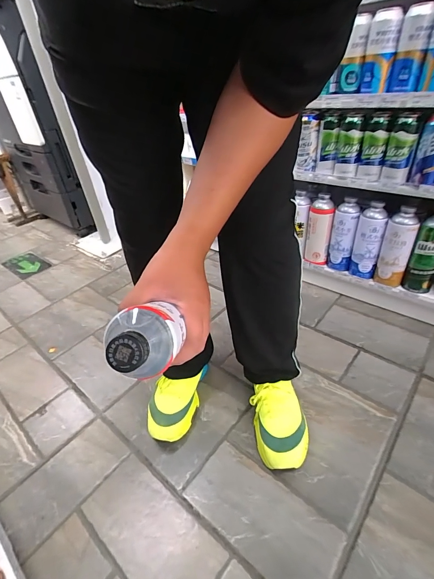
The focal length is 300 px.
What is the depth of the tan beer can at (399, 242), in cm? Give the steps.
Opposite edges: (409, 206), (383, 285)
Actual size ≈ 25.2 cm
Size in pixels = √((409 − 383)² + (285 − 206)²) = 83 px
Depth = focal length × actual size ÷ size in pixels = 300 × 25.2 ÷ 83 = 91.1 cm
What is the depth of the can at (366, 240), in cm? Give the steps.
Opposite edges: (378, 201), (359, 277)
Actual size ≈ 25.4 cm
Size in pixels = √((378 − 359)² + (277 − 201)²) = 78 px
Depth = focal length × actual size ÷ size in pixels = 300 × 25.4 ÷ 78 = 97.7 cm
